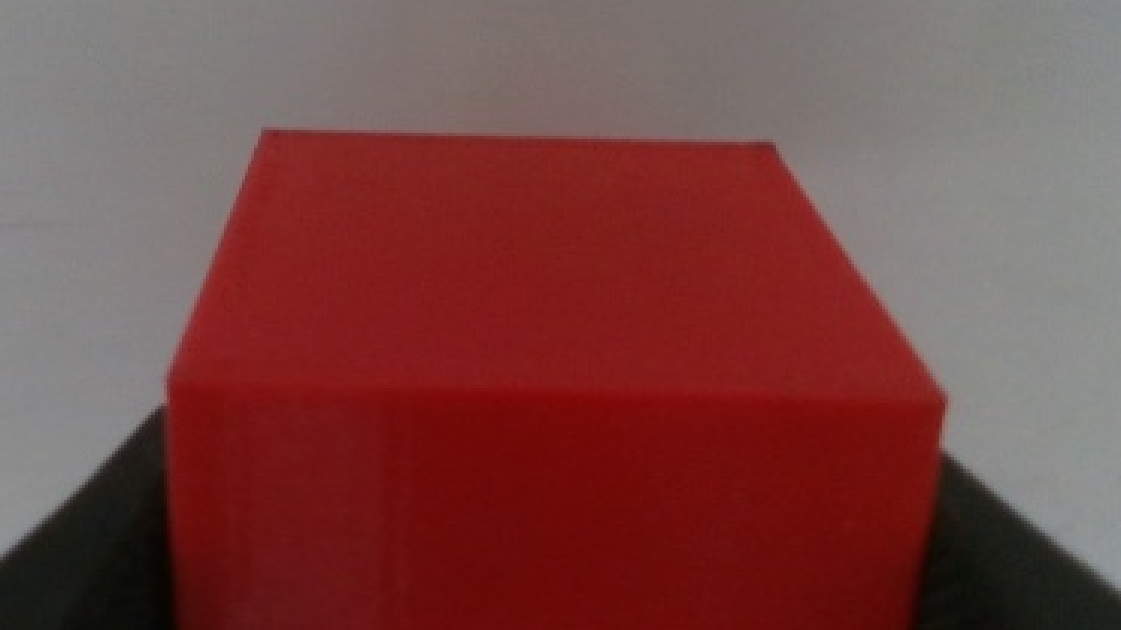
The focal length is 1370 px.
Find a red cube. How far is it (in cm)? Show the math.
Pixel: (555, 401)
Endpoints: (168, 413), (940, 413)
Size in the image = 940 - 168 = 772 px
Real size ≈ 5.4 cm
Distance = focal length * real size / size in the image = 1370 * 5.4 / 772 = 9.6 cm
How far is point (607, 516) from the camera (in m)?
0.097
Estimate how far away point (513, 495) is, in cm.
9.6
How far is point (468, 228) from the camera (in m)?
0.120
